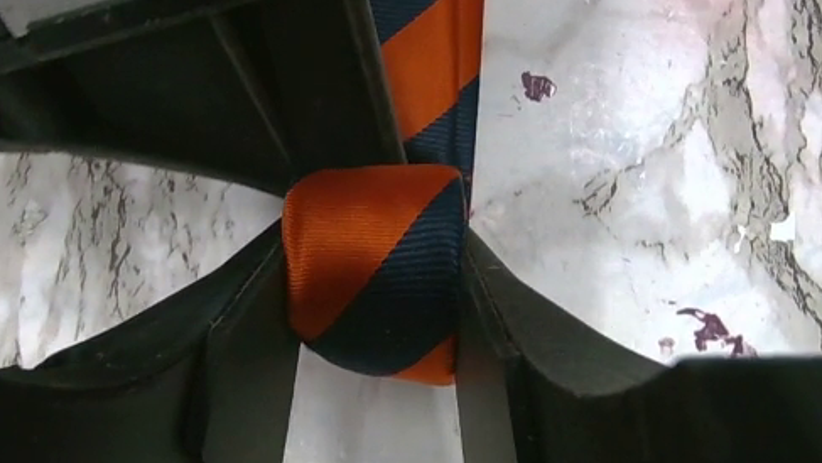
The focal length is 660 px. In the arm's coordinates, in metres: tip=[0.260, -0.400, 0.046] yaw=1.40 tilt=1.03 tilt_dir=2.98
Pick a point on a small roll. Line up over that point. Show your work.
Small roll: pixel (375, 272)
Spot straight below the gripper: (371, 243)
Gap right in the picture ~ 0.002 m
Gap up in the picture ~ -0.007 m
Picture right, in the arm's axes = (cos(yaw), sin(yaw)) = (cos(1.40), sin(1.40)) = (0.170, 0.985)
Picture up, in the arm's axes = (-sin(yaw), cos(yaw)) = (-0.985, 0.170)
Move = gap right * picture right + gap up * picture up = 0.002 * (0.170, 0.985) + (-0.007) * (-0.985, 0.170) = (0.007, 0.001) m
Target = tip + move = (0.260, -0.400) + (0.007, 0.001) = (0.267, -0.399) m
Distance to move = sqrt(0.007**2 + 0.001**2) = 0.007 m
Lined up already (within 0.02 m)? 0.007 < 0.02, so yes
